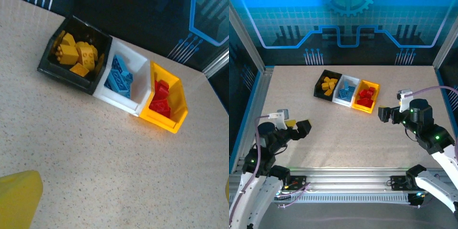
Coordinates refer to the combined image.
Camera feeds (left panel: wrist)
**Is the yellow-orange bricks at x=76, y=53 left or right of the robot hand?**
From what I can see, left.

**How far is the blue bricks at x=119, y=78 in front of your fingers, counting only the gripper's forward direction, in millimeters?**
378 millimeters or so.

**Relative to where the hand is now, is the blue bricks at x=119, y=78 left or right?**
The answer is left.

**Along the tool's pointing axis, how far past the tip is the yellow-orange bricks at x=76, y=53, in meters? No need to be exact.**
Something like 0.39 meters.

